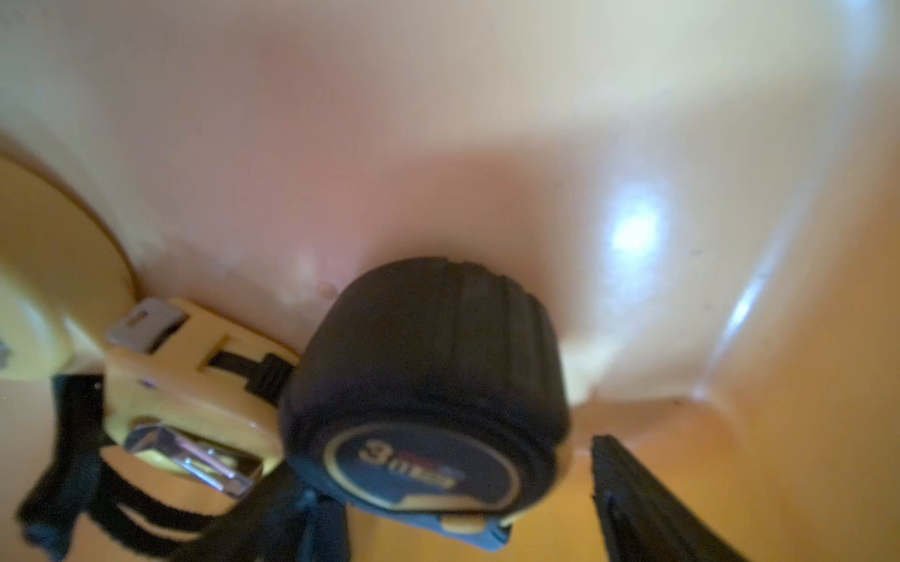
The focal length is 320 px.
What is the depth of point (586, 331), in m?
0.088
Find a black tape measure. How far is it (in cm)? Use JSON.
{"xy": [426, 410], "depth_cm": 5.3}
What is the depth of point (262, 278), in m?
0.087
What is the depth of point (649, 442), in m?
0.107
